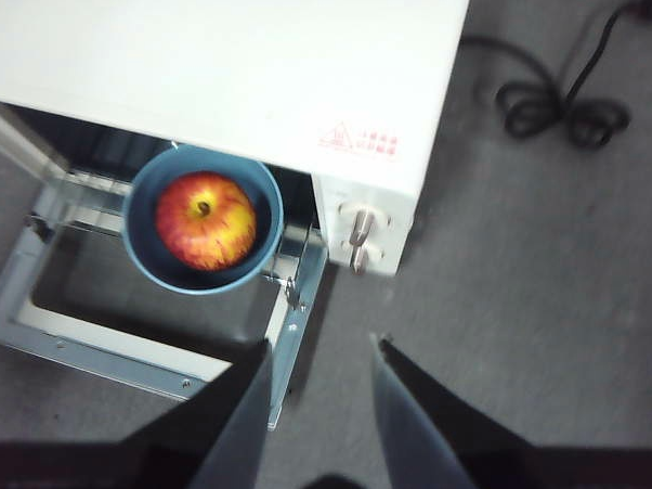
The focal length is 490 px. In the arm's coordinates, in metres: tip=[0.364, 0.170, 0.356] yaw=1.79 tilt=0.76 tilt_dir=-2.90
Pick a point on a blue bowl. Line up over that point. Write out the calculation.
Blue bowl: at (147, 252)
Where the gripper would land: (330, 426)
Offset right in the picture ≈ -0.136 m
Offset up in the picture ≈ 0.114 m
Picture right, in the arm's axes = (cos(yaw), sin(yaw)) = (cos(1.79), sin(1.79)) = (-0.217, 0.976)
Picture up, in the arm's axes = (-sin(yaw), cos(yaw)) = (-0.976, -0.217)
Move = offset right · picture right + offset up · picture up = -0.136 · (-0.217, 0.976) + 0.114 · (-0.976, -0.217) = (-0.082, -0.157) m
New position = tip + move = (0.364, 0.170) + (-0.082, -0.157) = (0.282, 0.013) m
Distance to move = √((-0.082)² + (-0.157)²) = 0.177 m
Lined up before moving (within 0.02 m)? 0.177 ≥ 0.02, so no
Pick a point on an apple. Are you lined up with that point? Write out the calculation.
Apple: at (205, 214)
Where the gripper would land: (330, 426)
Offset right in the picture ≈ -0.091 m
Offset up in the picture ≈ 0.136 m
Picture right, in the arm's axes = (cos(yaw), sin(yaw)) = (cos(1.79), sin(1.79)) = (-0.217, 0.976)
Picture up, in the arm's axes = (-sin(yaw), cos(yaw)) = (-0.976, -0.217)
Move = offset right · picture right + offset up · picture up = -0.091 · (-0.217, 0.976) + 0.136 · (-0.976, -0.217) = (-0.113, -0.118) m
New position = tip + move = (0.364, 0.170) + (-0.113, -0.118) = (0.251, 0.052) m
Distance to move = √((-0.113)² + (-0.118)²) = 0.163 m
Lined up (within 0.02 m)? 0.163 ≥ 0.02, so no
